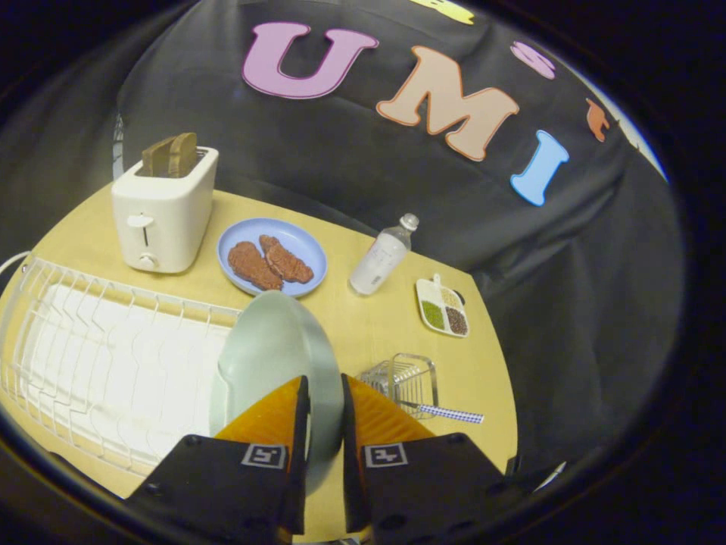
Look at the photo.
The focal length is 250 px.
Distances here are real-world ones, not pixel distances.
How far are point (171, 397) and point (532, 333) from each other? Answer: roughly 1095 millimeters
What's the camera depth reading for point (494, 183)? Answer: roughly 650 millimeters
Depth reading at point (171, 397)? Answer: roughly 197 millimeters
